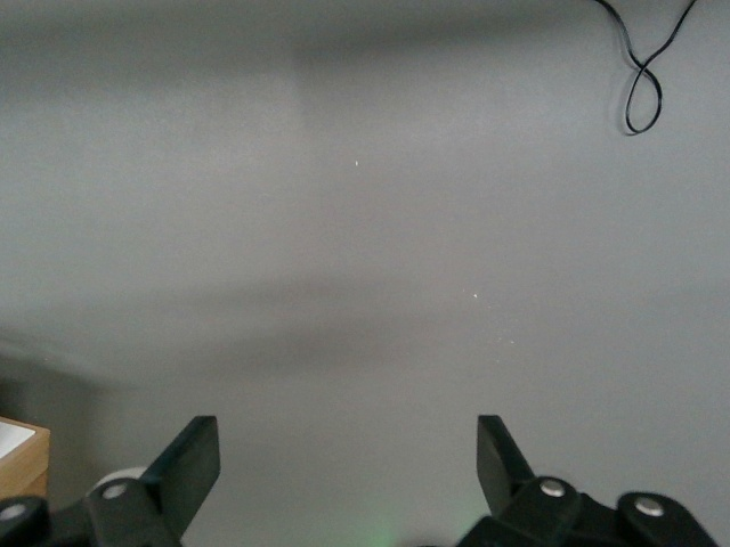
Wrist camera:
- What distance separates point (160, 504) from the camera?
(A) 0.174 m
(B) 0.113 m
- (B)
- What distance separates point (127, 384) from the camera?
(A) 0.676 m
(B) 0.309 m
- (A)
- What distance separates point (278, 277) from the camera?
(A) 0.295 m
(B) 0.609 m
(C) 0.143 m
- (B)
